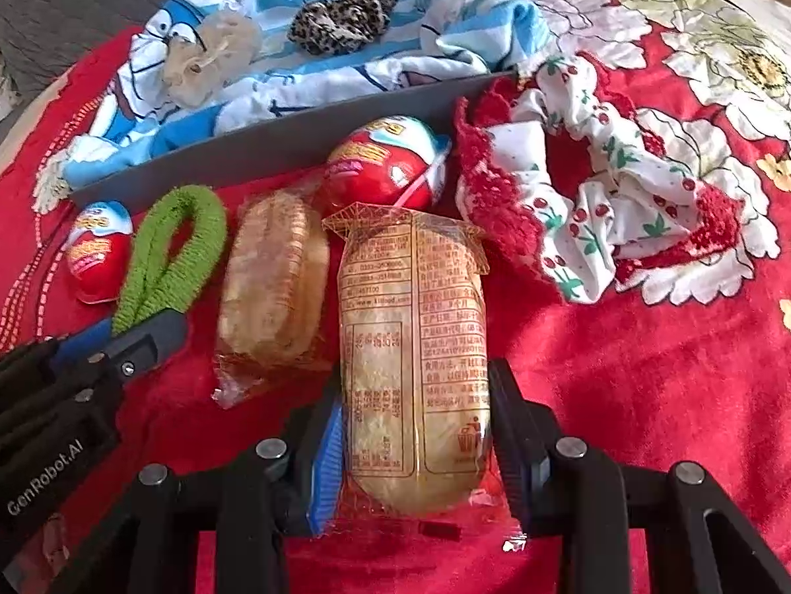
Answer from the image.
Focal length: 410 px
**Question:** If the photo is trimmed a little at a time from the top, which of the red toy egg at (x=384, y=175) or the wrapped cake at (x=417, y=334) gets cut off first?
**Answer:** the red toy egg

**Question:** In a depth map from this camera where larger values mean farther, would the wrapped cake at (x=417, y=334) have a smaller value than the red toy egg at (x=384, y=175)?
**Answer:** yes

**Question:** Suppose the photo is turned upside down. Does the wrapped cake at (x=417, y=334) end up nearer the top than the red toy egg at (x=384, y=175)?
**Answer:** yes

